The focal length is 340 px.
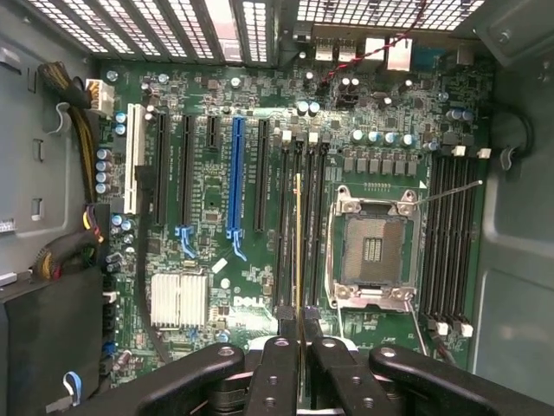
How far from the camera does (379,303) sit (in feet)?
0.909

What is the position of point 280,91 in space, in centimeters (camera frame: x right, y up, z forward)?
(0.4, 9.9, 27.8)

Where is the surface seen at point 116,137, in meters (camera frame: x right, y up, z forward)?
(-0.129, 0.060, 0.273)

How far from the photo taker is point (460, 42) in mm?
253

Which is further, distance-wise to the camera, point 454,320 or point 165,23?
point 454,320

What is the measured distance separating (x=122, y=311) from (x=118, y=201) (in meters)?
0.093

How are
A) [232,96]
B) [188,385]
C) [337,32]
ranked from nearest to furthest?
1. [188,385]
2. [337,32]
3. [232,96]

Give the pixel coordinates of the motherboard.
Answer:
(215,191)

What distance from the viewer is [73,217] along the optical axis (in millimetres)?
261

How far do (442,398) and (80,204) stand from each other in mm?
277

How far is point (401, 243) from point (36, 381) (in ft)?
0.873

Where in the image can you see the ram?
(298, 243)

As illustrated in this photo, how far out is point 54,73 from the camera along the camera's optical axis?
20.8 cm

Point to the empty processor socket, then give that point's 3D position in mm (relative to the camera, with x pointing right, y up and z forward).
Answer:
[371,251], at (80, -33, 285)

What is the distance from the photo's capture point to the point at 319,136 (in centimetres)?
27.8

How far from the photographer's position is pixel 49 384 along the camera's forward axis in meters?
0.201

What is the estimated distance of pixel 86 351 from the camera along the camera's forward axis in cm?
24.0

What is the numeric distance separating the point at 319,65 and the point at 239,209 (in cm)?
13.3

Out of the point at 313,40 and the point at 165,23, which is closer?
the point at 165,23

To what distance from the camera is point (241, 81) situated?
0.278 meters
